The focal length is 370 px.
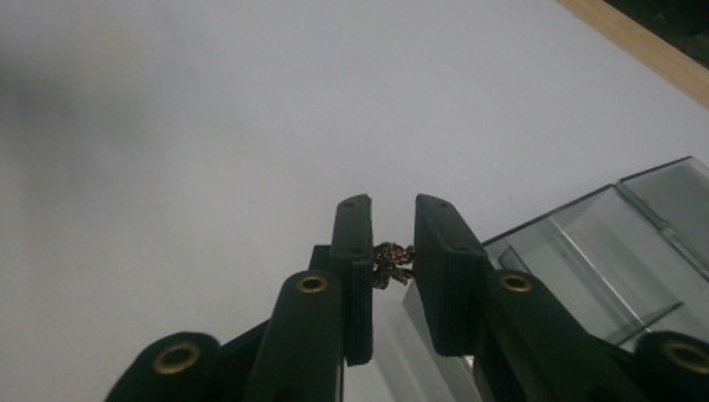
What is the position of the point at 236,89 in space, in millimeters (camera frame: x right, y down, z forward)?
(-87, -83, 271)

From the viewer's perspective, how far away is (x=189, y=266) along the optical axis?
0.630 ft

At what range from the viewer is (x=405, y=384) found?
170 millimetres

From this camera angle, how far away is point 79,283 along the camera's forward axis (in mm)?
182

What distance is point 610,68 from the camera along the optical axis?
1.073ft

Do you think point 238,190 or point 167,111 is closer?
point 238,190

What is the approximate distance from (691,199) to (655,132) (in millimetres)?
66

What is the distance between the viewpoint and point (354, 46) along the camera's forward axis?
12.34 inches

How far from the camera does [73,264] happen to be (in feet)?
0.615

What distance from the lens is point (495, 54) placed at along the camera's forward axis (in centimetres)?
32.5

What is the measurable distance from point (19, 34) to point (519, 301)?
394mm

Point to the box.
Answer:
(578, 239)

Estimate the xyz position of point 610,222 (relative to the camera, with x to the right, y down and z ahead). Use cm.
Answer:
(13.9, 1.2, 19.7)

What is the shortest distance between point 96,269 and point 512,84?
12.48 inches

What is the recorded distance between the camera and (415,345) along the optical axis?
0.590 feet

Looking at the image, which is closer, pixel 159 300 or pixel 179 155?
pixel 159 300

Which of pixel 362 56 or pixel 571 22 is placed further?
pixel 571 22

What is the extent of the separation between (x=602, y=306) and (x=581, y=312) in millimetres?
13
